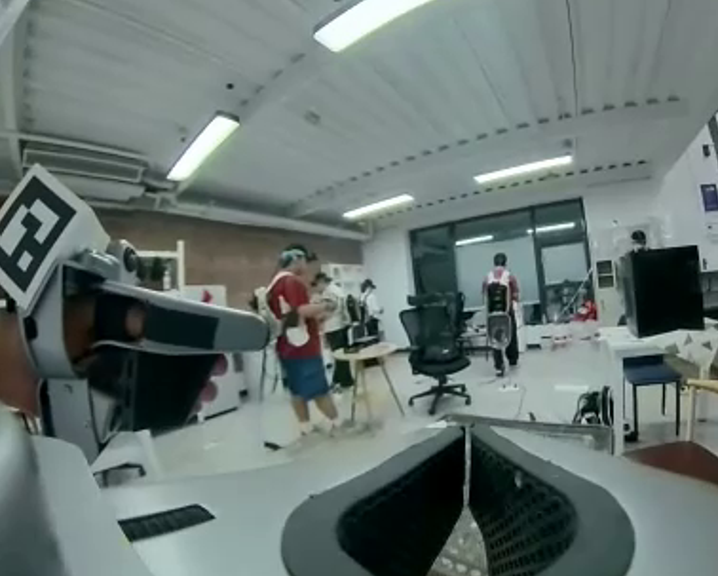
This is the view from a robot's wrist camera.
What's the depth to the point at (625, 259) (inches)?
Looking through the camera, the point at (625, 259) is about 44 in away.

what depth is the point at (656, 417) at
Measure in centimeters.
Relative to the camera, the point at (656, 417) sits at a depth of 121 cm.

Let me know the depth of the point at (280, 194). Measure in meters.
Seen from the camera, the point at (280, 194) lies at a depth of 4.64 m.

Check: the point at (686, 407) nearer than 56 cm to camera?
No

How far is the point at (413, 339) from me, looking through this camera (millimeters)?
The camera is separated from the point at (413, 339) by 2924 mm.

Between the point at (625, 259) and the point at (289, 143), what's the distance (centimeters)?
The point at (289, 143) lies at a distance from the point at (625, 259) of about 334 cm.

